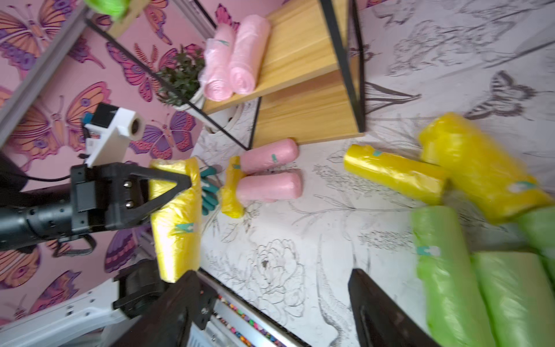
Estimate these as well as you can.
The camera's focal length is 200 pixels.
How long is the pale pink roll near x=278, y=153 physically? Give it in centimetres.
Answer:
14.6 cm.
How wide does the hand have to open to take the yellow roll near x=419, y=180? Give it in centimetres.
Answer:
4.6 cm.
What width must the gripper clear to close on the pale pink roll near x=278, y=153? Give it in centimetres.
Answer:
5.1 cm.
